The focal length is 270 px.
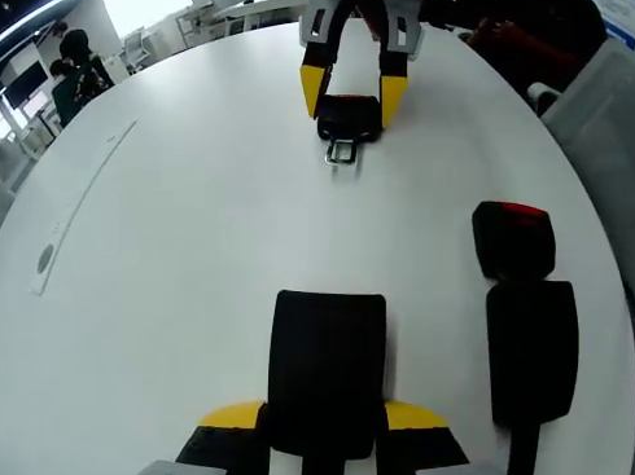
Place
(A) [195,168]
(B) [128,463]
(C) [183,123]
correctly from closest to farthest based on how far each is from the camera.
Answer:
(B) [128,463] < (A) [195,168] < (C) [183,123]

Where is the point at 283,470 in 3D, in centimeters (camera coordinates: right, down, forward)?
(-1.8, 11.6, 10.0)

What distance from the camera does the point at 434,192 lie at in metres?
0.183

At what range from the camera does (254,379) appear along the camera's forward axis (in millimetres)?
129

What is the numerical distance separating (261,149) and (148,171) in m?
0.129

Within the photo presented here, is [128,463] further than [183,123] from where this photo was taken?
No

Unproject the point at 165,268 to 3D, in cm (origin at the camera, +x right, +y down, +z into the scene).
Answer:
(-11.0, 2.0, 17.5)

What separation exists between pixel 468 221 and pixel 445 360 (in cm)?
9.5

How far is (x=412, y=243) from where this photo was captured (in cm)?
16.3

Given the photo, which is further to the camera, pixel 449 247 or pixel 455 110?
pixel 455 110

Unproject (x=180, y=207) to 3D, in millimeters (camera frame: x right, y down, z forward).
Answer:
(-112, -27, 206)

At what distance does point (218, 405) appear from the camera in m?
0.122

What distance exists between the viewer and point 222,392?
126mm

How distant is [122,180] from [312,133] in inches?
8.52

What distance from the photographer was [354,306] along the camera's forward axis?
108mm

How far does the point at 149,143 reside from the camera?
0.282 metres

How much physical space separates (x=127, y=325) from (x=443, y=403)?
8.17 inches

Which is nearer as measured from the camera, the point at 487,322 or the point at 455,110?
the point at 487,322

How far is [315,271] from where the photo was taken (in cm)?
16.0

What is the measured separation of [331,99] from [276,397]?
0.220 metres

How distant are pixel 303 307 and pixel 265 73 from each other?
0.355 m

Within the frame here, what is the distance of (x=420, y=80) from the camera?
0.927ft

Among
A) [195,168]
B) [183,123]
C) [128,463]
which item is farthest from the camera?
[183,123]
